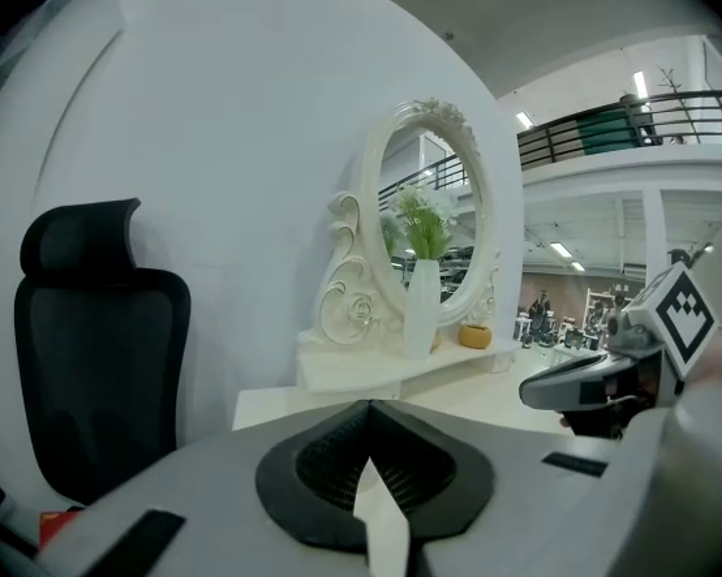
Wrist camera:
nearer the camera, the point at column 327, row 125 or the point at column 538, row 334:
point at column 327, row 125
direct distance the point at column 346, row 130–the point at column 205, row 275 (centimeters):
50.1
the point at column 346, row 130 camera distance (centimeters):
45.9
